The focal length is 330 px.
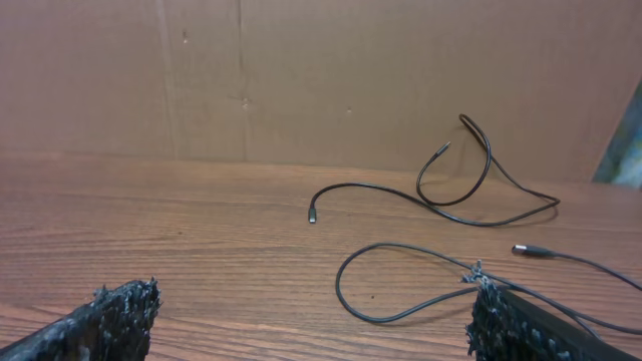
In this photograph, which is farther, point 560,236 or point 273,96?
point 273,96

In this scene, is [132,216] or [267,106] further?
[267,106]

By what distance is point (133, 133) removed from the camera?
637 millimetres

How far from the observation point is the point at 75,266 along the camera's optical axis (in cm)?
36.2

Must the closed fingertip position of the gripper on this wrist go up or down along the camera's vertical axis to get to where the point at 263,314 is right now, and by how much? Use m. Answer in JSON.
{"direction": "down", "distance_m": 0.095}

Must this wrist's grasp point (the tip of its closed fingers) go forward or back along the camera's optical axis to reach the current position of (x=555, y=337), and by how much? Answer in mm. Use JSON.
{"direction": "back", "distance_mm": 30}

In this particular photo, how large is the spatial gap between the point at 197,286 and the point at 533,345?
0.33 meters

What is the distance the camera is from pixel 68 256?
1.232 ft

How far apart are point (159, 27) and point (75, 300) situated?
449 millimetres

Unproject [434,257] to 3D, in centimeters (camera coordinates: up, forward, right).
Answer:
(-9.5, 39.5, 14.2)

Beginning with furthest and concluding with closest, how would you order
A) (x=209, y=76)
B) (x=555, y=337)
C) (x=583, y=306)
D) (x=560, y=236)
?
(x=209, y=76) → (x=560, y=236) → (x=583, y=306) → (x=555, y=337)

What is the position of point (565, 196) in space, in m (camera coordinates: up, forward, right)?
(-0.029, 0.554, 0.425)

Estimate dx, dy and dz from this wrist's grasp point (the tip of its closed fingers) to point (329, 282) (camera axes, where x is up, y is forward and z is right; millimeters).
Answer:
(-77, 258, 13)

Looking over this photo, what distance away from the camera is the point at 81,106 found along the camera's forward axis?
62.3cm

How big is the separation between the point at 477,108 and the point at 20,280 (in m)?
0.67

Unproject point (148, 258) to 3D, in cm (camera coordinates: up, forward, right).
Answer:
(-9.3, 37.8, -19.7)

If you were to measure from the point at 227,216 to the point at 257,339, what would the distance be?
0.703 ft

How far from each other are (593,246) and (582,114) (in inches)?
9.97

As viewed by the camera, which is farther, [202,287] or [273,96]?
[273,96]

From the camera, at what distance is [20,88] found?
2.027ft

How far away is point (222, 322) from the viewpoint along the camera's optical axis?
30.1cm

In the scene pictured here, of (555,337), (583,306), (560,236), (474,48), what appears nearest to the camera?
(555,337)

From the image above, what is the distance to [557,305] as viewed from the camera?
12.83 inches

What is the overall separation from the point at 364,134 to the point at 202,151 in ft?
1.04

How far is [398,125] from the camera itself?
0.59 meters

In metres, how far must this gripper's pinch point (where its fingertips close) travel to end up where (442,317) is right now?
0.27

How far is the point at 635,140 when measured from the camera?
22.08 inches
